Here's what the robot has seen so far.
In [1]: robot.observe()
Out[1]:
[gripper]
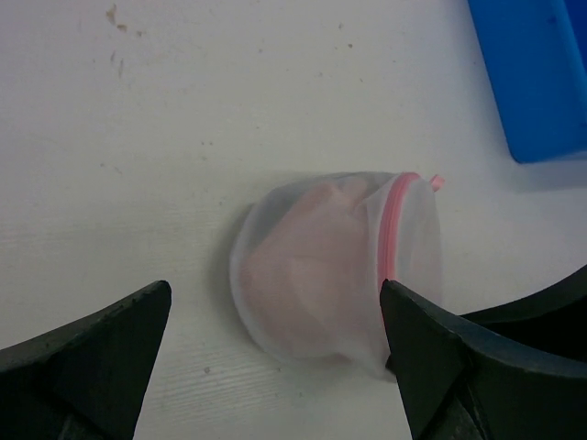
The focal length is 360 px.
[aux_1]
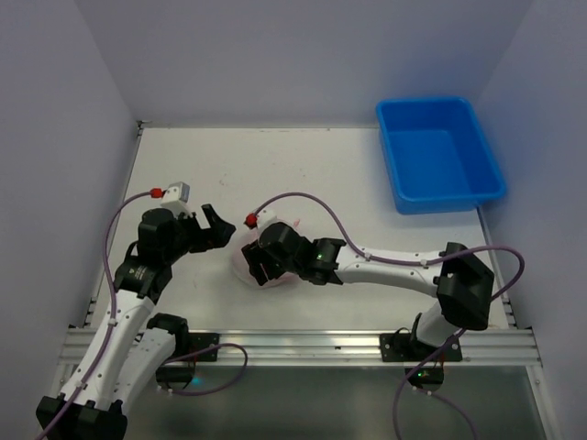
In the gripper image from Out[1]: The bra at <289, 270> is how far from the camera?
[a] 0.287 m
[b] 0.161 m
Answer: a
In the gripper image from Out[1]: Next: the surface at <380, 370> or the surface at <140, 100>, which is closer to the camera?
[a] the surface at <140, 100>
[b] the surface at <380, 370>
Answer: b
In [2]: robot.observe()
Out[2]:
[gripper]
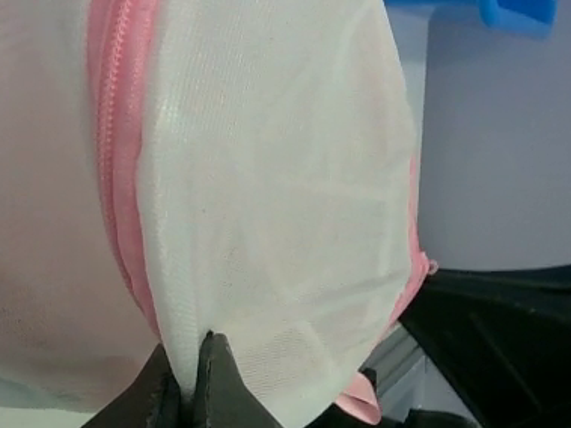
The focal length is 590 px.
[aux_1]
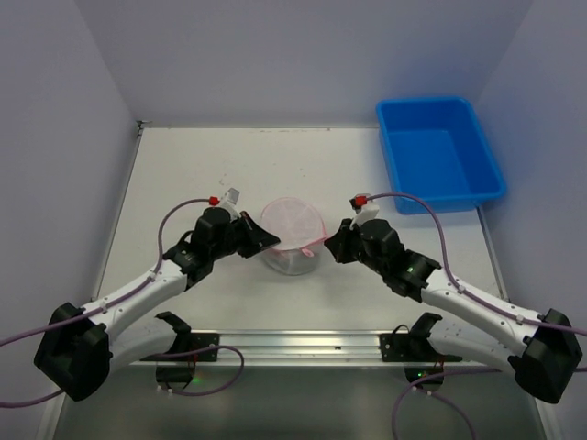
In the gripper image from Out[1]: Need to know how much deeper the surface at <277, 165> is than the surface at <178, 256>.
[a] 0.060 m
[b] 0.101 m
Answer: a
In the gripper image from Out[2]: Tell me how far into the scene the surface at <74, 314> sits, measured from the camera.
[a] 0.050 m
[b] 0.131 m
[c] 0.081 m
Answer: b
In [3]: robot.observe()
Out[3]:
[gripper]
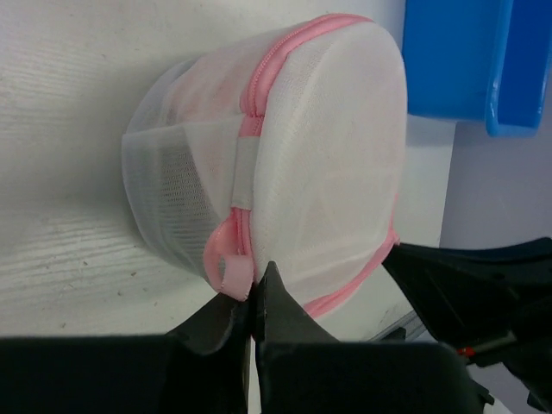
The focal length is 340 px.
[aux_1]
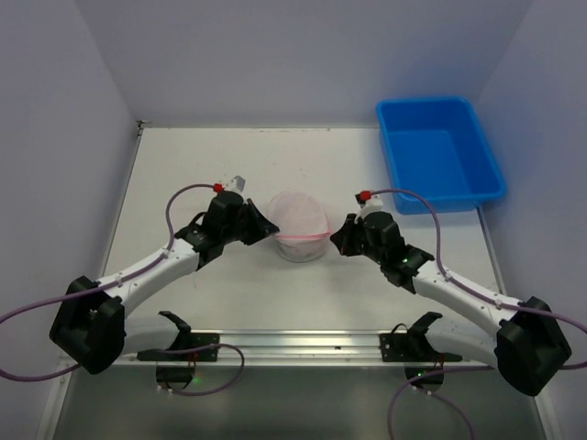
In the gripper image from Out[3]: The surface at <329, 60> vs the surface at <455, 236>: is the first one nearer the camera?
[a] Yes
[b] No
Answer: a
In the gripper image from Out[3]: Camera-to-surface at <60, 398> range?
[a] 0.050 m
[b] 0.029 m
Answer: b
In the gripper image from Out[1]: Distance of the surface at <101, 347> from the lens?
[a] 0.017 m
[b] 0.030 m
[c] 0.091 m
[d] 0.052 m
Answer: c
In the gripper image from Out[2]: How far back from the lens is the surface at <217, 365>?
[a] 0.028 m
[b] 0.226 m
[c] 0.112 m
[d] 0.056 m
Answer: c
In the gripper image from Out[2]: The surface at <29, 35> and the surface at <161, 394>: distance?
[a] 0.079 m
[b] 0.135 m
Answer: a
